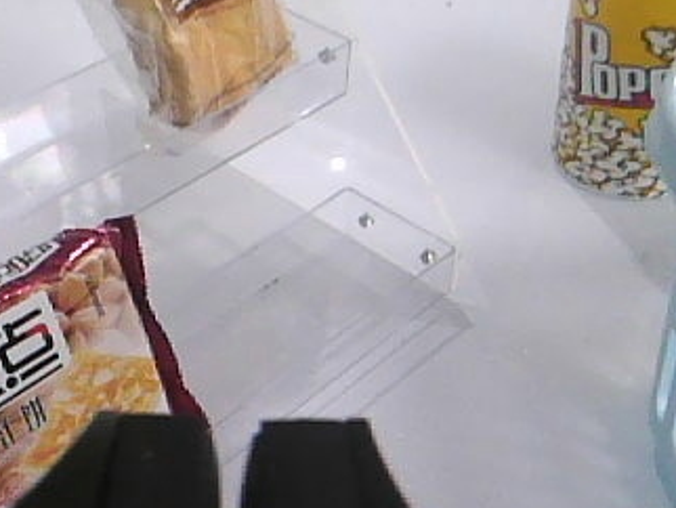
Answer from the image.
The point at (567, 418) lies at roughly 0.51 m from the camera.
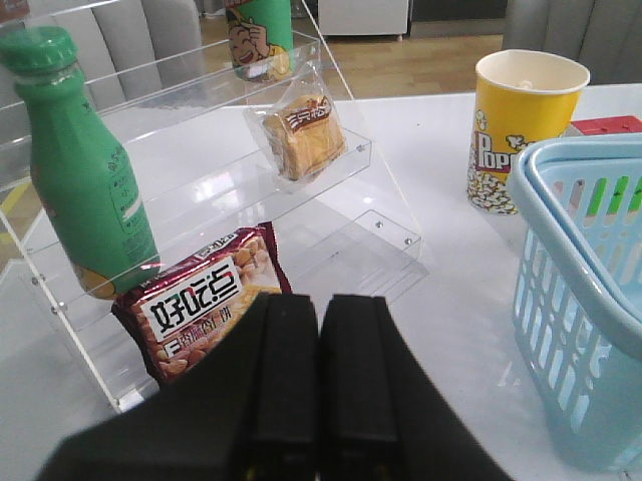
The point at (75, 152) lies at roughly 0.33 m from the camera.
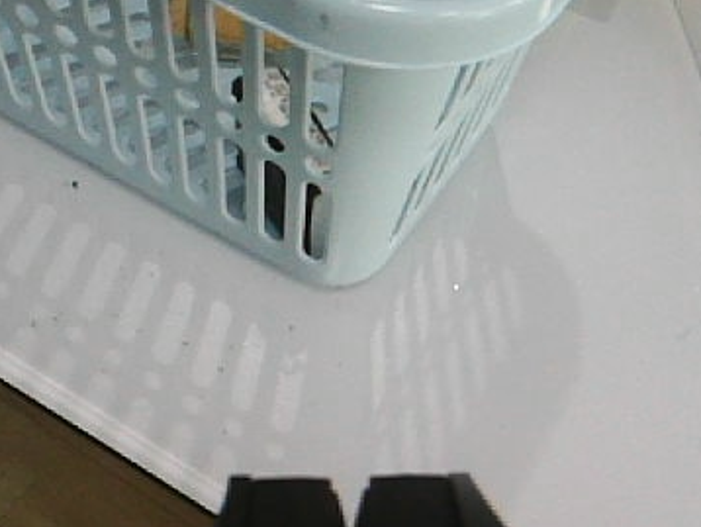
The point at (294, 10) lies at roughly 0.27 m from the camera.
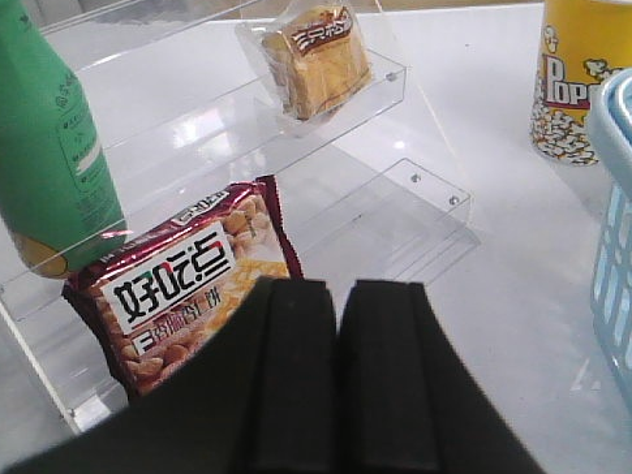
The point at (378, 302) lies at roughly 0.11 m from the camera.
